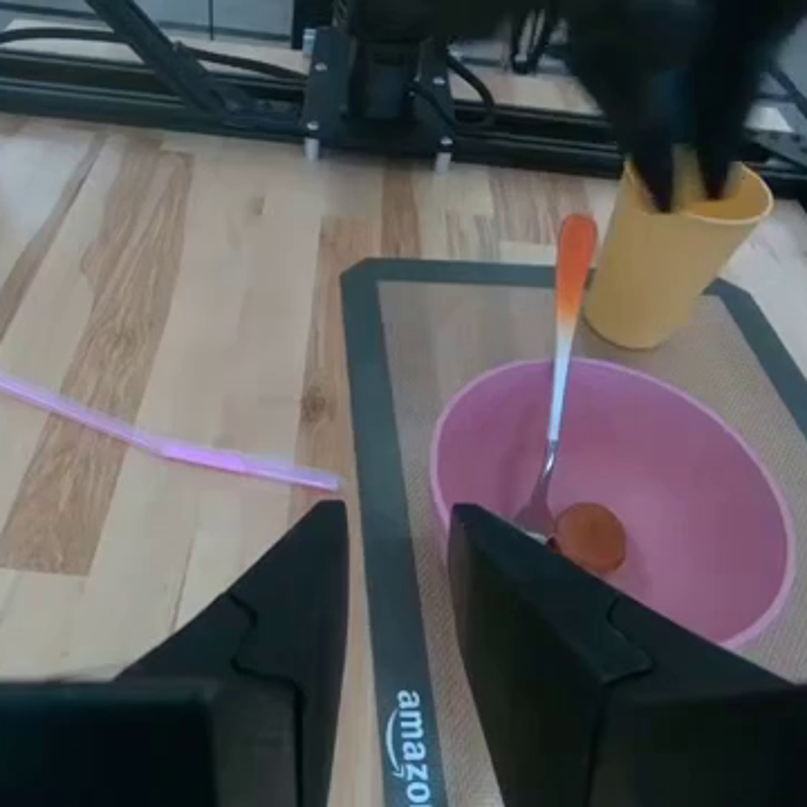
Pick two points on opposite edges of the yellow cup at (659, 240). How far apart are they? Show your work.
Real size: about 7.0 cm
Edges: (615, 207), (711, 280)
Size in the image = sqrt((711 - 615)^2 + (280 - 207)^2) = 121 px
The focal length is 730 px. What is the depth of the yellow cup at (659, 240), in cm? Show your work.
Depth = focal length * real size / size in the image = 730 * 7.0 / 121 = 42.2 cm
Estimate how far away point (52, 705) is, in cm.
3.5
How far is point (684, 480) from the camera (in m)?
0.341
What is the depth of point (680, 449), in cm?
34.0
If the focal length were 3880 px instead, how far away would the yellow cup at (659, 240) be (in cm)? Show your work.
Depth = focal length * real size / size in the image = 3880 * 7.0 / 121 = 224.5 cm
